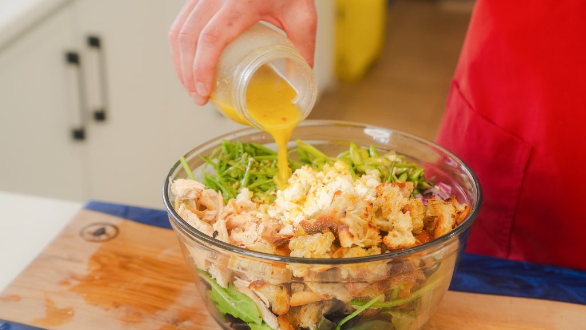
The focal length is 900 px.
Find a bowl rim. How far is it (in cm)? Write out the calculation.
Position in the image: (317, 260)
Edge pixels: (165, 206), (482, 204)
Size in pixels = √((482 - 165)² + (206 - 204)²) = 317 px
True size ≈ 23.6 cm
Distance = focal length × true size / size in pixels = 900 × 23.6 / 317 = 67.0 cm
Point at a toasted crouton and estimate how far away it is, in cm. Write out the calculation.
Position in the image: (348, 220)
Edge pixels: (323, 211), (379, 232)
Size in pixels = √((379 - 323)² + (232 - 211)²) = 60 px
True size ≈ 4.5 cm
Distance = focal length × true size / size in pixels = 900 × 4.5 / 60 = 67.5 cm
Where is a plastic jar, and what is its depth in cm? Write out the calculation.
Position in the image: (253, 59)
Edge pixels: (215, 80), (308, 64)
Size in pixels = √((308 - 215)² + (80 - 64)²) = 94 px
True size ≈ 8.3 cm
Distance = focal length × true size / size in pixels = 900 × 8.3 / 94 = 79.5 cm
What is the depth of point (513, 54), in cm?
90.2
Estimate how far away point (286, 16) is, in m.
0.87
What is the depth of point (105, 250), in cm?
87.7
